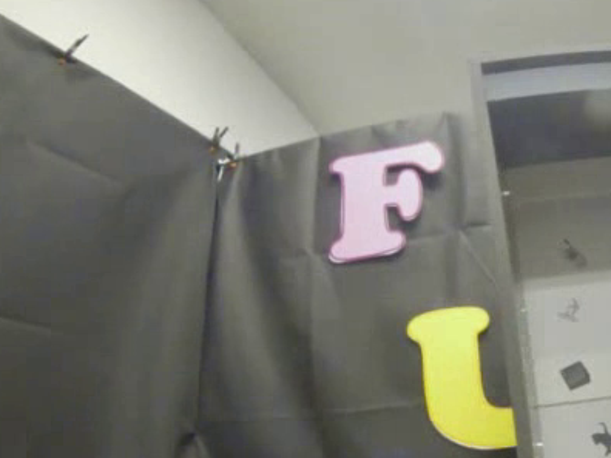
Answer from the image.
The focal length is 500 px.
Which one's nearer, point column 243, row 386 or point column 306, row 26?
point column 243, row 386
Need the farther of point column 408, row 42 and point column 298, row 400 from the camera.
point column 408, row 42
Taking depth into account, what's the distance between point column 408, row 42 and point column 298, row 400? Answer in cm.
213.1
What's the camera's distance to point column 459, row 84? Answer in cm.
256.9
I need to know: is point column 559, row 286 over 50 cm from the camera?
Yes
